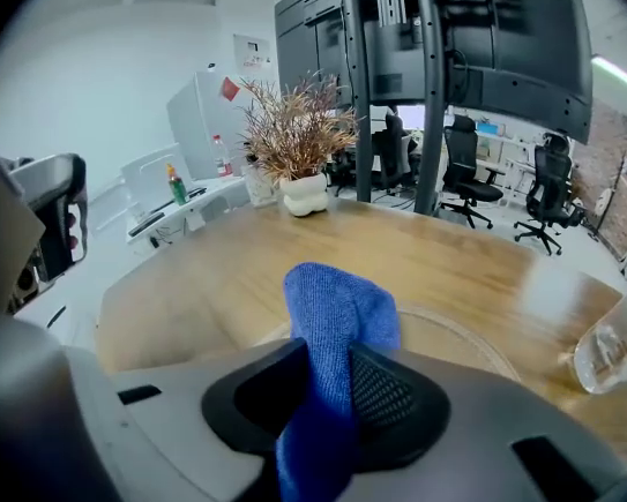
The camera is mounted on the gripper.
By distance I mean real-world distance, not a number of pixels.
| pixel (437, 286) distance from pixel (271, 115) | 365 mm |
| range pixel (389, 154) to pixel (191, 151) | 1726 mm |
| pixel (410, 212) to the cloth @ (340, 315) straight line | 311 mm |
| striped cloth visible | false |
